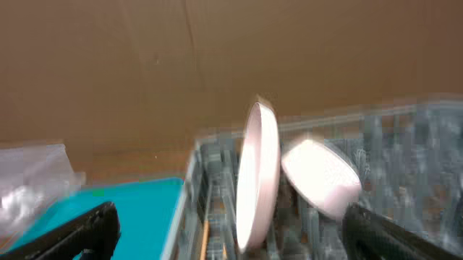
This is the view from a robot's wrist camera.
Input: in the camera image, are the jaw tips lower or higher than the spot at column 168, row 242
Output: higher
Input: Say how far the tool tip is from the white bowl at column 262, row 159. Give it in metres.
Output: 0.136 metres
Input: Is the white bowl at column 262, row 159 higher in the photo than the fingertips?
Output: yes
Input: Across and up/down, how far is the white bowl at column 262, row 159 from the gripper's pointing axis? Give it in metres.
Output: 0.032 metres to the right / 0.050 metres down
